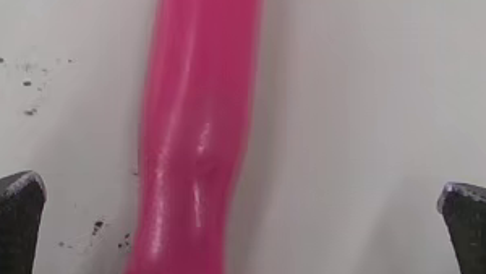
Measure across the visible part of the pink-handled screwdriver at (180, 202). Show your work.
Actual size ~ 1.5 cm
Edges: (140, 198), (227, 207)
Size in the image = sqrt((227 - 140)**2 + (207 - 198)**2) = 87 px
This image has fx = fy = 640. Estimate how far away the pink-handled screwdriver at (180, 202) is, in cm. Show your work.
Depth = focal length * actual size / size in the image = 640 * 1.5 / 87 = 11.0 cm
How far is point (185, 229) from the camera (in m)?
0.106
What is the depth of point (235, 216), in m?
0.123
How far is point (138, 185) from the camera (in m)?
0.125
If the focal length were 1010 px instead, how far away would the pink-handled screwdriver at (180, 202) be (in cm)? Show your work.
Depth = focal length * actual size / size in the image = 1010 * 1.5 / 87 = 17.4 cm
